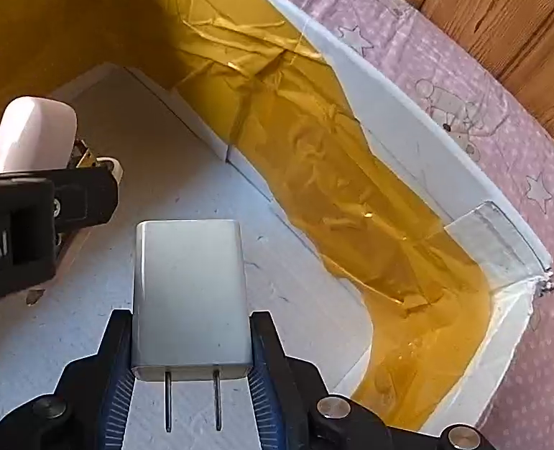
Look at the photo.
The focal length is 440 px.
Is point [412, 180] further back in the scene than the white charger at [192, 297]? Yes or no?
Yes.
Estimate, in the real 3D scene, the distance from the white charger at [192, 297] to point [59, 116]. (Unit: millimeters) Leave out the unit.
70
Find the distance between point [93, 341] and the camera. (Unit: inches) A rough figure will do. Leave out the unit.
7
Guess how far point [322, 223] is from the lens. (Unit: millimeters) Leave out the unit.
205
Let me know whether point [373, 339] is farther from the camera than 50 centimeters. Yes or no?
No.
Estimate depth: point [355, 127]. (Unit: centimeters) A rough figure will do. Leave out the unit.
15
